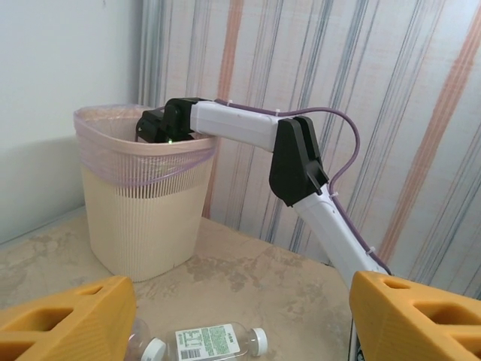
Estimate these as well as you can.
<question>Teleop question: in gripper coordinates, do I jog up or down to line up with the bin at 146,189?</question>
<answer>Down</answer>
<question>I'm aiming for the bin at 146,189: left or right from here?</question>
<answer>Left</answer>
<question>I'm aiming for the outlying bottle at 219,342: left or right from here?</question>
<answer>Left</answer>
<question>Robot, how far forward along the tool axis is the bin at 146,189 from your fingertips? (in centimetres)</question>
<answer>36.8 centimetres</answer>
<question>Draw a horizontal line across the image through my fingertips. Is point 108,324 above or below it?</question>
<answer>Below</answer>
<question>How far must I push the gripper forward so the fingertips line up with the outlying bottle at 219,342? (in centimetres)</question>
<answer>22.5 centimetres</answer>
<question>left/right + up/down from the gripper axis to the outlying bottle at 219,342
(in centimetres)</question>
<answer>Left: 3.0 centimetres; down: 35.5 centimetres</answer>
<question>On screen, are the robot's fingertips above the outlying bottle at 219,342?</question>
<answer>Yes</answer>
